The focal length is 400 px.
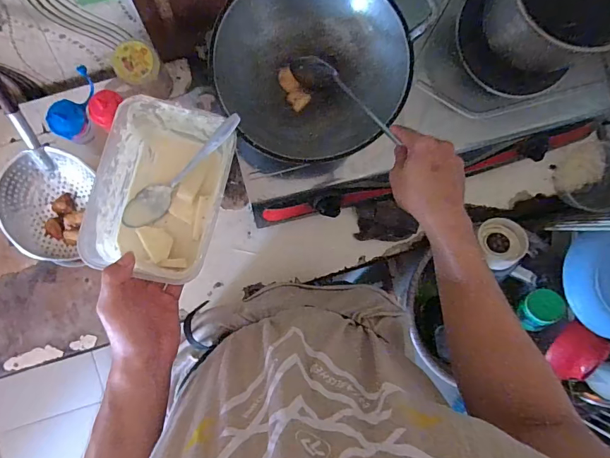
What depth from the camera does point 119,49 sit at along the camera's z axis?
2.064 feet

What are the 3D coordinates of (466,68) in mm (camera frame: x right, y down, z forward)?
(290, -293, 766)

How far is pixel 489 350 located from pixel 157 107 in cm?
40.5

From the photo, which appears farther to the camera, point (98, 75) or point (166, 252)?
point (98, 75)

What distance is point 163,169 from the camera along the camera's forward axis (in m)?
0.446

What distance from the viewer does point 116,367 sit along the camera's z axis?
13.91 inches

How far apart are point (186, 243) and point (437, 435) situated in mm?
300

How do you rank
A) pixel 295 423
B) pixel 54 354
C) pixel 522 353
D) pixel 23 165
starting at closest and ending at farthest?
pixel 295 423, pixel 522 353, pixel 23 165, pixel 54 354

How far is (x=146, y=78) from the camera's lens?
63.7 cm

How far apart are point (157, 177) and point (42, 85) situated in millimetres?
495

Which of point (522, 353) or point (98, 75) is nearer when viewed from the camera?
point (522, 353)

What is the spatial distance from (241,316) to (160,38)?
1.665ft

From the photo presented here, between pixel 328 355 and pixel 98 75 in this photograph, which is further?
pixel 98 75

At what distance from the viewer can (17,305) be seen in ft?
2.474

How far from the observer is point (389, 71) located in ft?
2.181

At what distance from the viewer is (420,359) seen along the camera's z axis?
0.812 m

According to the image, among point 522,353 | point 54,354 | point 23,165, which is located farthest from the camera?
point 54,354

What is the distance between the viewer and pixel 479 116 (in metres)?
0.788

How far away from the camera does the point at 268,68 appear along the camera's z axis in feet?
2.217

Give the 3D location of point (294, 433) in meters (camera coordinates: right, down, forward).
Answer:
(-0.007, 0.125, 0.243)

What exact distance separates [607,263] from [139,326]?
79.4cm

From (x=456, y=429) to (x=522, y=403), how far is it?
197 millimetres

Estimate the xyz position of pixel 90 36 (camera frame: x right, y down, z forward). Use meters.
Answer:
(-0.370, -0.330, 0.657)
